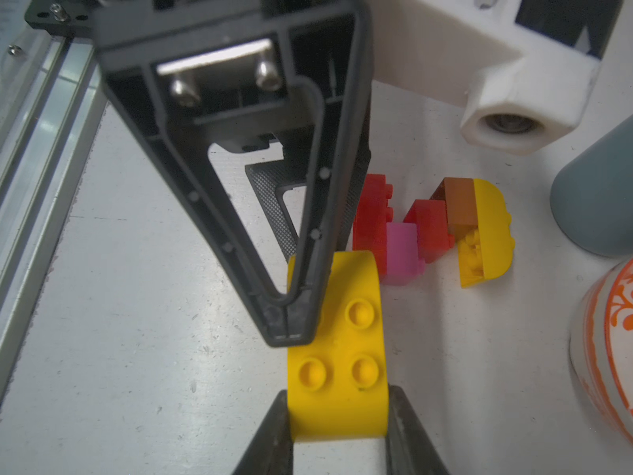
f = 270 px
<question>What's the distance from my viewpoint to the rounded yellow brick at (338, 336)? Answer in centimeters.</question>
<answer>8.7 centimeters.</answer>
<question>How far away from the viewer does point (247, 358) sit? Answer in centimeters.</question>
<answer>17.3 centimeters.</answer>
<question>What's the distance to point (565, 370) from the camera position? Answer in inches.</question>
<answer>6.8 inches.</answer>
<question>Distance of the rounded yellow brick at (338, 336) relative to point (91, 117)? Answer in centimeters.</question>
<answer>27.5 centimeters.</answer>
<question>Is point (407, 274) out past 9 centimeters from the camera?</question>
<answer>Yes.</answer>
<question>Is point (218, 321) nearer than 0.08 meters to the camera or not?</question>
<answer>No.</answer>
